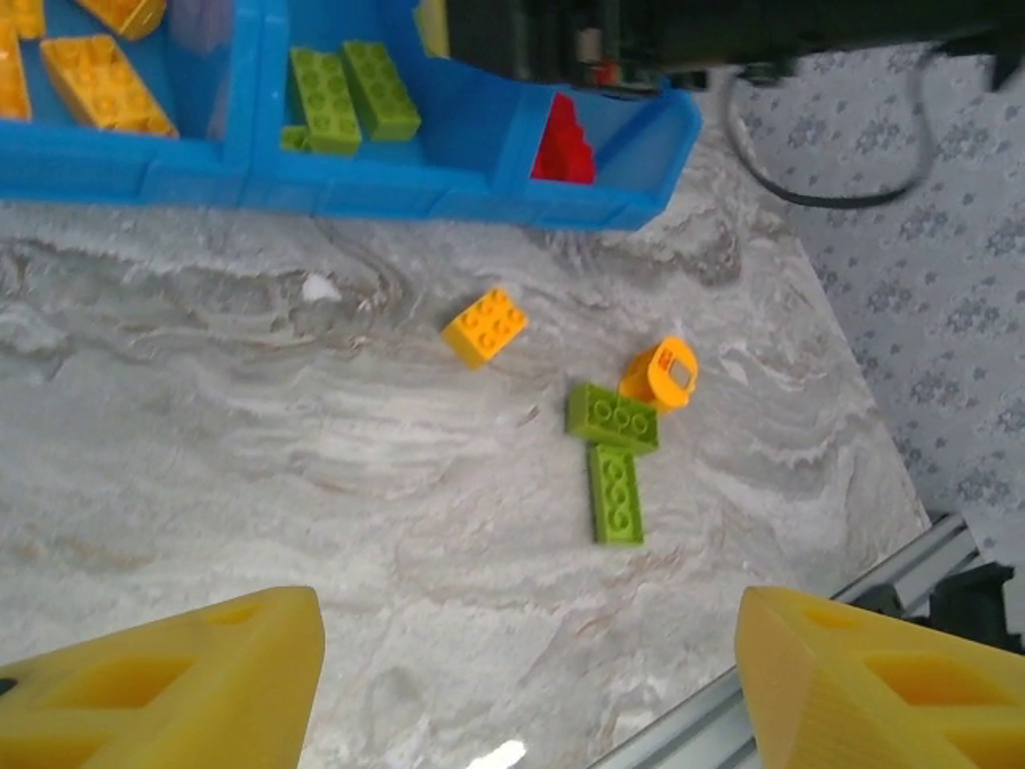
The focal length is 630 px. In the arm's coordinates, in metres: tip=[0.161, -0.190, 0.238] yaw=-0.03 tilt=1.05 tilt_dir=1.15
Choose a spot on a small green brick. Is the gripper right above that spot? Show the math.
Small green brick: pixel (386, 111)
Where the gripper would land: (229, 679)
Error right in the image ~ 0.019 m
Error up in the image ~ 0.329 m
Image right, in the arm's axes = (cos(yaw), sin(yaw)) = (cos(-0.03), sin(-0.03)) = (1.000, -0.030)
Image up, in the arm's axes = (-sin(yaw), cos(yaw)) = (0.030, 1.000)
Move = error right * image right + error up * image up = 0.019 * (1.000, -0.030) + 0.329 * (0.030, 1.000) = (0.029, 0.328) m
New position = tip + move = (0.161, -0.190) + (0.029, 0.328) = (0.190, 0.138) m
Distance to move = sqrt(0.029**2 + 0.328**2) = 0.329 m
Lined up (within 0.02 m)? 0.329 >= 0.02, so no
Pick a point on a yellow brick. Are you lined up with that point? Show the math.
Yellow brick: pixel (489, 324)
Where the gripper would land: (229, 679)
Error right in the image ~ 0.105 m
Error up in the image ~ 0.202 m
Image right, in the arm's axes = (cos(yaw), sin(yaw)) = (cos(-0.03), sin(-0.03)) = (1.000, -0.030)
Image up, in the arm's axes = (-sin(yaw), cos(yaw)) = (0.030, 1.000)
Move = error right * image right + error up * image up = 0.105 * (1.000, -0.030) + 0.202 * (0.030, 1.000) = (0.111, 0.199) m
New position = tip + move = (0.161, -0.190) + (0.111, 0.199) = (0.272, 0.009) m
Distance to move = sqrt(0.111**2 + 0.199**2) = 0.228 m
Lined up (within 0.02 m)? 0.228 >= 0.02, so no
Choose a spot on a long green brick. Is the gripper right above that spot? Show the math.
Long green brick: pixel (322, 95)
Where the gripper would land: (229, 679)
Error right in the image ~ -0.020 m (measured in the arm's xy plane; from this camera angle, the point appears right of the landing spot)
Error up in the image ~ 0.316 m
Image right, in the arm's axes = (cos(yaw), sin(yaw)) = (cos(-0.03), sin(-0.03)) = (1.000, -0.030)
Image up, in the arm's axes = (-sin(yaw), cos(yaw)) = (0.030, 1.000)
Move = error right * image right + error up * image up = -0.020 * (1.000, -0.030) + 0.316 * (0.030, 1.000) = (-0.011, 0.317) m
New position = tip + move = (0.161, -0.190) + (-0.011, 0.317) = (0.150, 0.127) m
Distance to move = sqrt((-0.011)**2 + 0.317**2) = 0.317 m
Lined up (within 0.02 m)? 0.317 >= 0.02, so no
